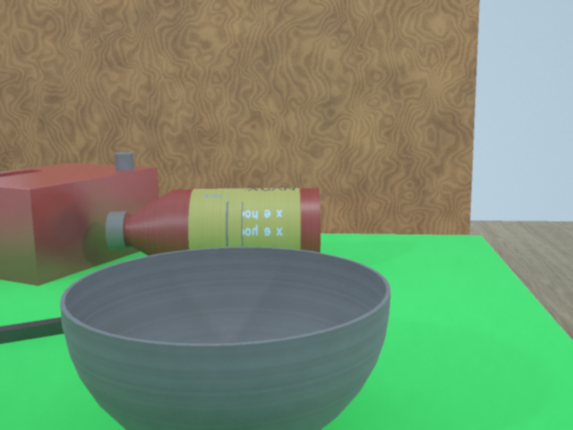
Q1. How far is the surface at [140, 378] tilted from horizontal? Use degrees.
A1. 82°.

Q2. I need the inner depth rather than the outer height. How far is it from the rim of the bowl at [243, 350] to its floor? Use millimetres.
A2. 54 millimeters.

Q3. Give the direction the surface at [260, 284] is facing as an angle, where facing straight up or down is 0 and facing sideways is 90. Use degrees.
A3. 76°.

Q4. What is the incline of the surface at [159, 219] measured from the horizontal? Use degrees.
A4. 67°.

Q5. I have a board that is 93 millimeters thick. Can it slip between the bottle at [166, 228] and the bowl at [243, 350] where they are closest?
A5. Yep.

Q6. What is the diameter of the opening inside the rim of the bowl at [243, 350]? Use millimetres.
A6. 125 millimeters.

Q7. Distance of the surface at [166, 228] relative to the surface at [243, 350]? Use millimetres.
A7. 292 millimeters.

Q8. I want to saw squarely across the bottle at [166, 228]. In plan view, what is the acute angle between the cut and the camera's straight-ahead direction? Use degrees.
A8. 0°.

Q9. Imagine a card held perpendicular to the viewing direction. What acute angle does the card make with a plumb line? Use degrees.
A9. 11°.

